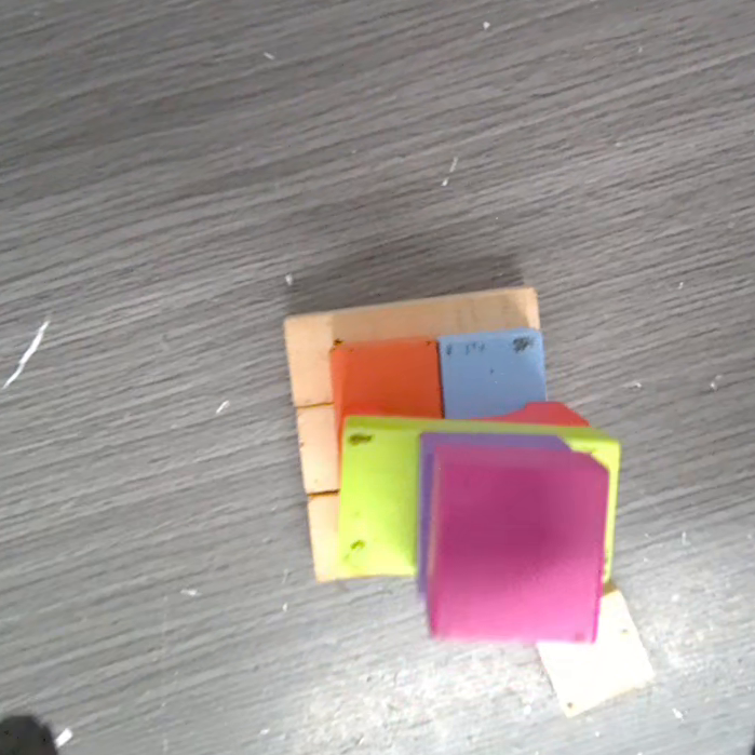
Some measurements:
(1) Which direction, left or right as seen by the camera, moves the blue block at <493, 364> horizontally farther from the lime-green block at <378, 468>?
Solution: right
(2) If the magenta cube at <514, 557> and the orange block at <385, 378> were lined up directly in front of the lens without changing how far each is from it, which would be at least partly hidden, the magenta cube at <514, 557> or the orange block at <385, 378>?
Solution: the orange block
(3) Which direction, left or right, would the blue block at <493, 364> need to go to end up on the other side of the lime-green block at <378, 468> as seen by the camera?
Solution: left
(4) In a horizontally flipped copy of this image, which side of the magenta cube at <514, 557> would the orange block at <385, 378> be on, left or right?
Solution: right
